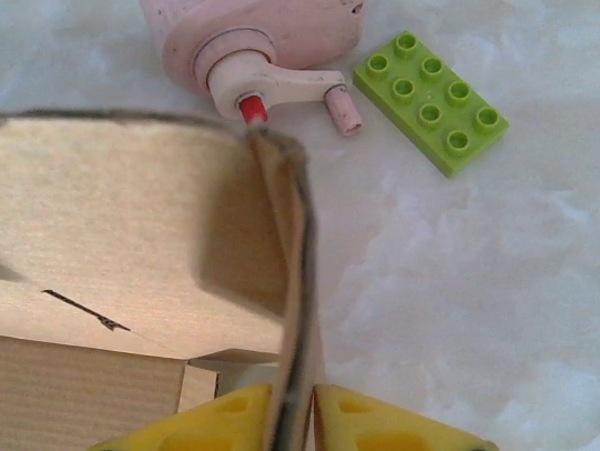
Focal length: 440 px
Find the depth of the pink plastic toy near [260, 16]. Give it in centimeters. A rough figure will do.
About 16 cm

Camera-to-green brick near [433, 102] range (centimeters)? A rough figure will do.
About 19 cm

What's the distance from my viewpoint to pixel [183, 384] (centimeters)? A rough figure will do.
About 17 cm

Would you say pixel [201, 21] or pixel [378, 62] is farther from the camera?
Pixel [378, 62]

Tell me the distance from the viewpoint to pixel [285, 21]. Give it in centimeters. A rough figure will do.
About 17 cm

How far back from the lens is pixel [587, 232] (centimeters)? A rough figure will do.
About 18 cm

